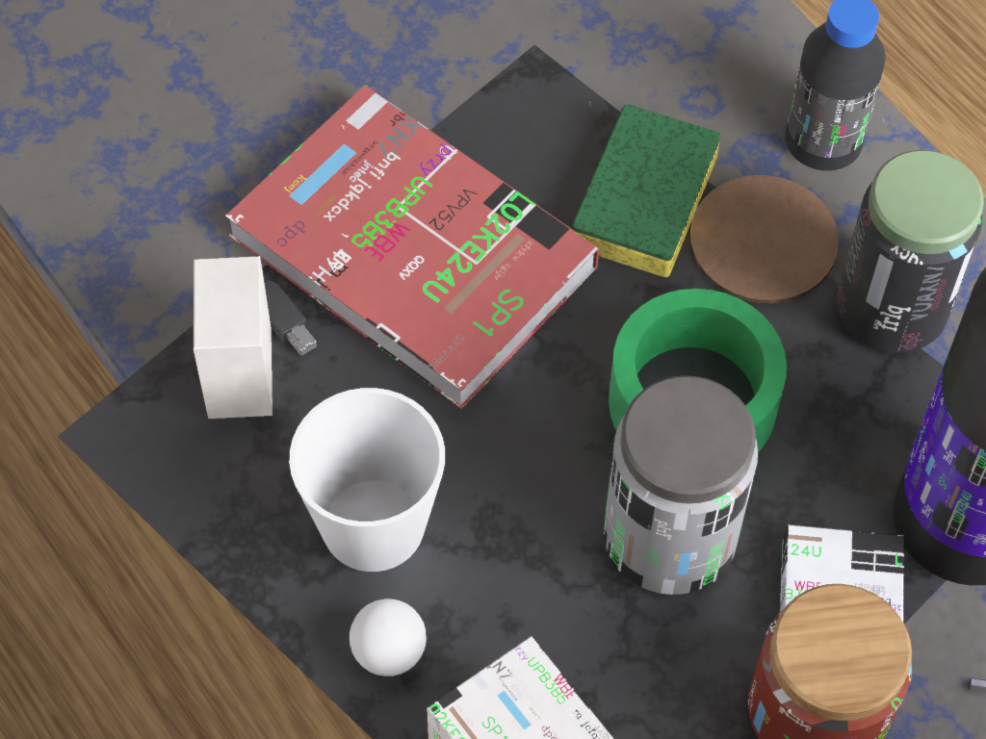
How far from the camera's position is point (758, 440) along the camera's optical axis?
132.8 centimetres

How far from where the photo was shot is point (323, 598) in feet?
4.258

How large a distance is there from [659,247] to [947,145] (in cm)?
123.4

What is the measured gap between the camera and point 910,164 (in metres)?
1.295

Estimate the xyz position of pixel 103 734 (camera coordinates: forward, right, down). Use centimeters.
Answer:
(218.9, -37.7, 35.4)

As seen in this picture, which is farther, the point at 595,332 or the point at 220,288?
the point at 595,332

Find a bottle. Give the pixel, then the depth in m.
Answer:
(836, 87), 1.369 m

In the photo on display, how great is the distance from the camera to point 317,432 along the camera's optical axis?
1.269m

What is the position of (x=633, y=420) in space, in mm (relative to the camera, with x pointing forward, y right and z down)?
(1207, 75, 27)

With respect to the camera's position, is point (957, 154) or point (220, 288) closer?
point (220, 288)

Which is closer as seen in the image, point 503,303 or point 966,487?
point 966,487

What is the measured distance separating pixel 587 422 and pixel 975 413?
0.905 ft

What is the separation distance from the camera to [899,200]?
128.2 cm

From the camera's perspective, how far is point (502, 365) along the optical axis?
4.503ft

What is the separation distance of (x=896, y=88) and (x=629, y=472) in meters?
1.467

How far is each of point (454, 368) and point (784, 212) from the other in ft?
0.794

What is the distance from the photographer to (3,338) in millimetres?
2403

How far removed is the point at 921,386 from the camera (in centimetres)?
136.9

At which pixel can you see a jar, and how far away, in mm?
(831, 667), 1177 mm
